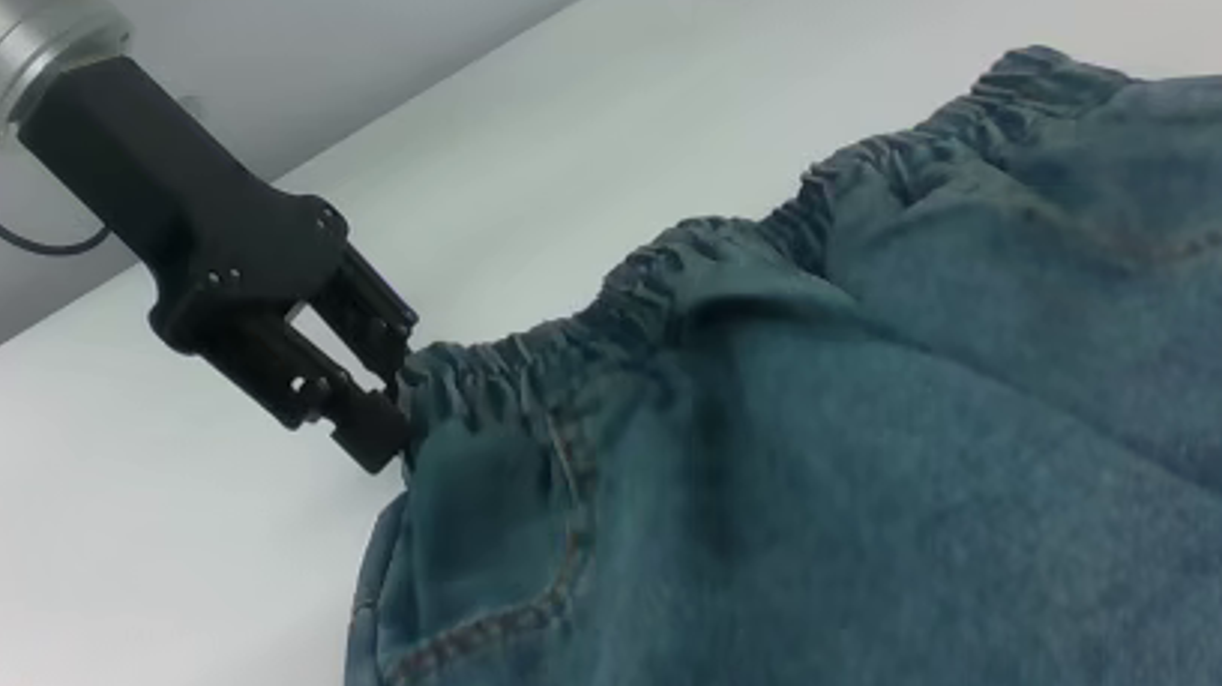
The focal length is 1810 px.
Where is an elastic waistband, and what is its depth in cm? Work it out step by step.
Position in the image: (471, 384)
Edges: (417, 424), (1114, 71)
Span in the image = √((1114 - 417)² + (424 - 71)²) = 781 px
Real span ≈ 22.9 cm
Distance from the camera = focal length · real span / span in the image = 1810 · 22.9 / 781 = 53.1 cm
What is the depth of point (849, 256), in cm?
51.9
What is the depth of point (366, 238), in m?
0.745
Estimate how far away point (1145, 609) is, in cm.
36.5
